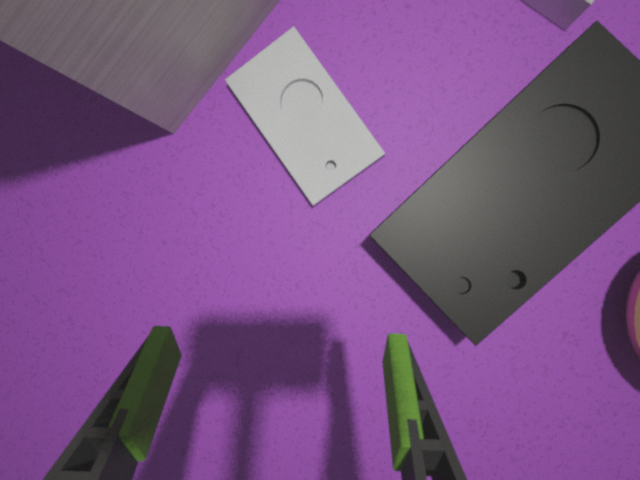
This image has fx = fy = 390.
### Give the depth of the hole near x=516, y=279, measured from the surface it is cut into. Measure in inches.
0.4

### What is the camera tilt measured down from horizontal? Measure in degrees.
84

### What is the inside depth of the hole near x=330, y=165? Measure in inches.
0.3

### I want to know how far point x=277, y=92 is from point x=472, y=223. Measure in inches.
6.4

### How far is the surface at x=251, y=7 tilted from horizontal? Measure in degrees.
90

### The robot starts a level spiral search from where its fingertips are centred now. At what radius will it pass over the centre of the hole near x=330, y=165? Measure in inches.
3.5

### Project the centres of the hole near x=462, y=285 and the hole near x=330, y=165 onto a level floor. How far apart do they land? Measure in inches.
4.6

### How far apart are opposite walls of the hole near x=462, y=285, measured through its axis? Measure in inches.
0.4

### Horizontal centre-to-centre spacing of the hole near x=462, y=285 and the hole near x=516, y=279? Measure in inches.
1.3

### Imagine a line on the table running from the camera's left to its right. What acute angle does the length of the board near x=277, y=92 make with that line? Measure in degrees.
55

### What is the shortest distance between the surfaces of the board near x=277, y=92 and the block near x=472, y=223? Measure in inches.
1.3

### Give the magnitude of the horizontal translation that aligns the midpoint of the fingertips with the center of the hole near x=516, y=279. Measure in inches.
4.8

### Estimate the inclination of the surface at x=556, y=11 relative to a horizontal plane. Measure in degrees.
90

